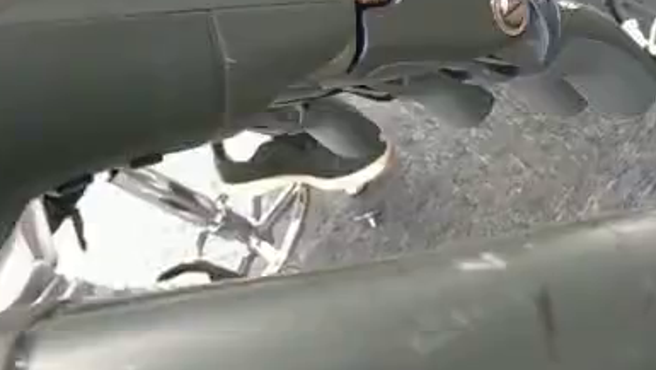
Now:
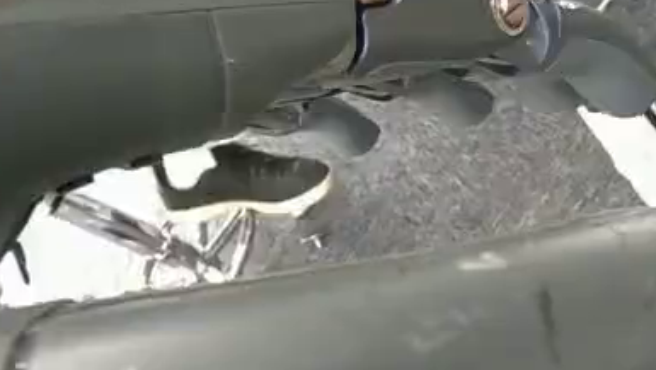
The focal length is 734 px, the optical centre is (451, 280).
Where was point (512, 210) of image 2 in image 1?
[575, 195]
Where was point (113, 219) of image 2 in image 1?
[170, 189]
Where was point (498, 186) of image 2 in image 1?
[562, 170]
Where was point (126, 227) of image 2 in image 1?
[182, 198]
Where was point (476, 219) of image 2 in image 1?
[537, 203]
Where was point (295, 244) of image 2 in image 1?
[348, 222]
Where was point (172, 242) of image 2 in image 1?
[226, 215]
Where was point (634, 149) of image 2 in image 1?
out of view
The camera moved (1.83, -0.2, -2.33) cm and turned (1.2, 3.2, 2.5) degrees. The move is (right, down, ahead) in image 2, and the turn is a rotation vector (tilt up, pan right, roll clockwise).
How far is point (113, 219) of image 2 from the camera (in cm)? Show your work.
In image 1: (170, 189)
Lens distortion: small
Corrected for the turn = (170, 189) rotated by (-1.2, -3.2, -2.5) degrees = (119, 216)
Disparity in x = 119 − 113 = 6 px, too small to triangulate
Estimated depth ≈ 97.8 cm
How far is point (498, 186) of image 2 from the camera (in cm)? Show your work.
In image 1: (562, 170)
Lens distortion: small
Corrected for the turn = (562, 170) rotated by (-1.2, -3.2, -2.5) degrees = (516, 183)
Disparity in x = 516 − 498 = 18 px
Pixels from centre = 516 − 451 = 65 px
Depth = (focal length × move right − pixels from centre × move ahead) / disparity = (734 × 1.83 − 65 × (-2.33)) / 18 = (1343.22 − (-151.45)) / 18 = 1494.67 / 18 = 83.0 cm
